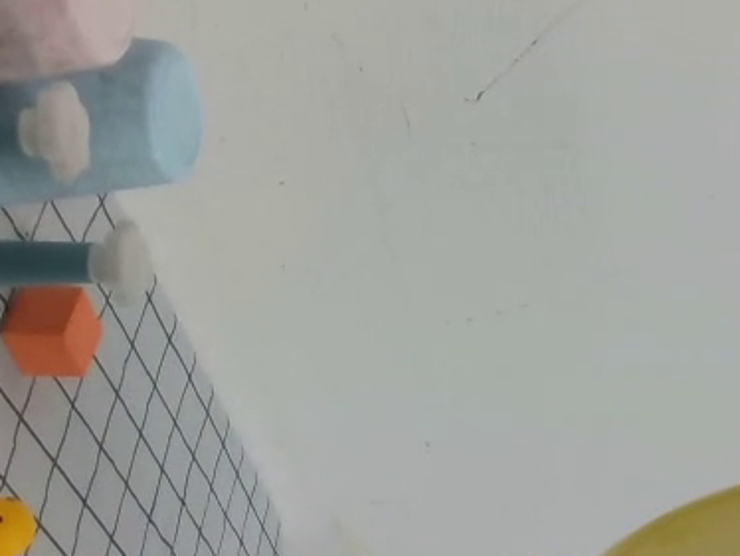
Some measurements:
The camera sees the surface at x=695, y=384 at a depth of 85.3 centimeters.
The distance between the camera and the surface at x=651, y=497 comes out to 97.4 centimeters.
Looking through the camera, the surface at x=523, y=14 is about 65.7 centimeters away.
